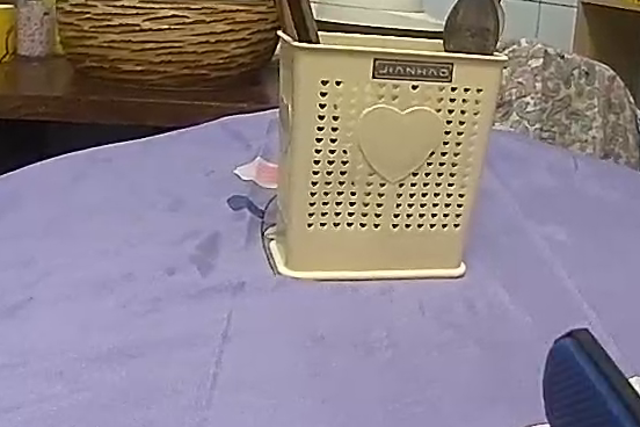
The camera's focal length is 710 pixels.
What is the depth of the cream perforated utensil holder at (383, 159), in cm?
47.5
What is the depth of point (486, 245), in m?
0.53
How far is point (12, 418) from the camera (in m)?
0.29
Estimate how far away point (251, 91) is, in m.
1.09
